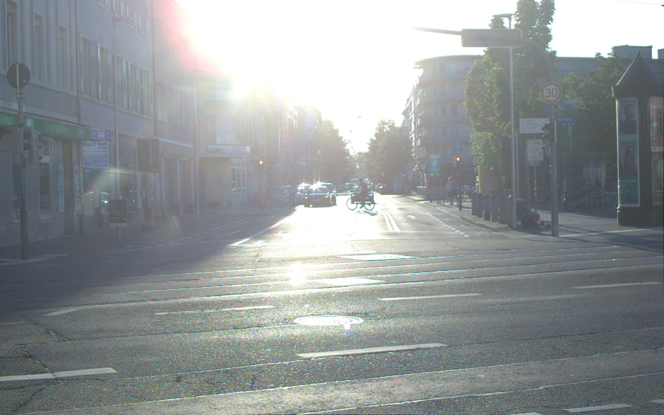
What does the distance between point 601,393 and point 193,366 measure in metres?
3.56

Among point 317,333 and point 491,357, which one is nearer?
point 491,357

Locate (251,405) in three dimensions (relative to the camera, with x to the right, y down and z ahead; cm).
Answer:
(-55, 141, 835)

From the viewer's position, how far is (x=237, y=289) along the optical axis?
1731 cm

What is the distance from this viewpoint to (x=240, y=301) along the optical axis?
50.0ft

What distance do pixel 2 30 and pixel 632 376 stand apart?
26.5 m

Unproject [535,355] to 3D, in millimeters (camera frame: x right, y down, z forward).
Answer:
(1847, 1354, 10632)

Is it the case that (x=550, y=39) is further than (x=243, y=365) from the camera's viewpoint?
Yes

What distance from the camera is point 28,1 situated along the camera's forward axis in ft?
115

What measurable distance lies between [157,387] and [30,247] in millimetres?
23735

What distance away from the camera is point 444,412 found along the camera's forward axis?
8.04m

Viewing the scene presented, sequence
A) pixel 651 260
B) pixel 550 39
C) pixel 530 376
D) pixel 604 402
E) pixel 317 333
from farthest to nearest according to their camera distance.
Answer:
pixel 550 39 → pixel 651 260 → pixel 317 333 → pixel 530 376 → pixel 604 402

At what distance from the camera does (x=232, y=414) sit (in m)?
8.03

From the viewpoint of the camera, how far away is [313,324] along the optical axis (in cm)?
1306

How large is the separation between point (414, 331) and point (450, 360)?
1.86m

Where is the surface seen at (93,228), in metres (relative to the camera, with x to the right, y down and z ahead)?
(-8.35, 0.88, 41.95)

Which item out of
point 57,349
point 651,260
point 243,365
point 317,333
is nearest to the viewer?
point 243,365

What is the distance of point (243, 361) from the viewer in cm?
1030

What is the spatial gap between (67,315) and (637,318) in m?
6.56

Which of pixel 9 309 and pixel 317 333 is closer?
pixel 317 333

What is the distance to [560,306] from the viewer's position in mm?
14203

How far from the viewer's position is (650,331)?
1210cm

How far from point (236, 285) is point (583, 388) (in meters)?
9.64
